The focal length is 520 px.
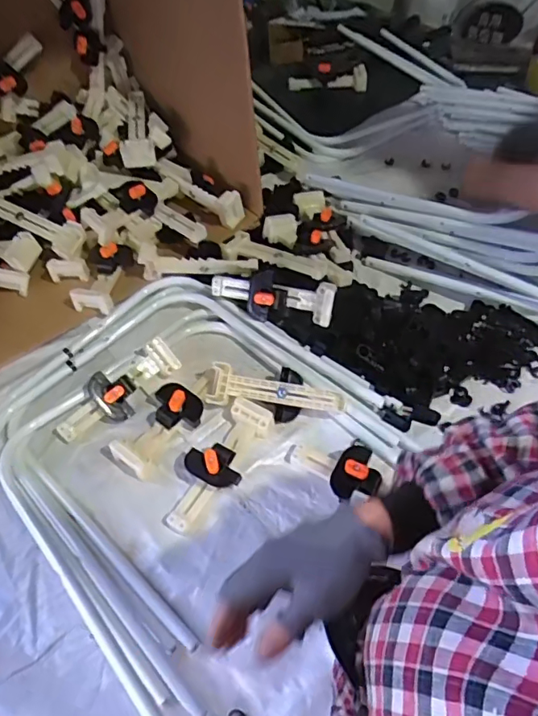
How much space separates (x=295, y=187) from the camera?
1054mm

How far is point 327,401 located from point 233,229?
1.399 ft

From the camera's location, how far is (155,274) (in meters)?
0.91

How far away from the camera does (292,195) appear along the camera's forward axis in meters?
1.05

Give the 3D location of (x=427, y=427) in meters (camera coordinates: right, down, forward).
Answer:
(0.228, 0.100, 0.753)

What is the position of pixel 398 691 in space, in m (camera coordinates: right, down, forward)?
(0.056, 0.144, 0.226)

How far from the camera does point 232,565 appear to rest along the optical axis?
638 millimetres

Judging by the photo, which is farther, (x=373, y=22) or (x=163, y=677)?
(x=373, y=22)

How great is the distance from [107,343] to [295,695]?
559mm

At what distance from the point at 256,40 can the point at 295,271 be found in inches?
31.58

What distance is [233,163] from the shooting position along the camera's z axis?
37.04 inches

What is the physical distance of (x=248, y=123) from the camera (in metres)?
0.85

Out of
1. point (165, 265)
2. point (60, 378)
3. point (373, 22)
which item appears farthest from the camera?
point (373, 22)

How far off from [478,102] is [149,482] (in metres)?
1.12

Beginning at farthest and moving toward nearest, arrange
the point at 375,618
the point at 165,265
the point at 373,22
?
1. the point at 373,22
2. the point at 165,265
3. the point at 375,618

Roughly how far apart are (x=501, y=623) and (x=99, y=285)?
839 mm

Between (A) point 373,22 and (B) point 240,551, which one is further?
(A) point 373,22

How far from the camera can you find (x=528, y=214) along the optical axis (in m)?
0.83

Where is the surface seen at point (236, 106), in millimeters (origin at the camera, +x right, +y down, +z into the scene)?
(-52, -398, 827)

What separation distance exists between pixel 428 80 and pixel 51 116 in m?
0.90

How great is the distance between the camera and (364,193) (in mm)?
975

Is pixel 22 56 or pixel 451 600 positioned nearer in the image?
pixel 451 600

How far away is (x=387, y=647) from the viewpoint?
24.8 centimetres
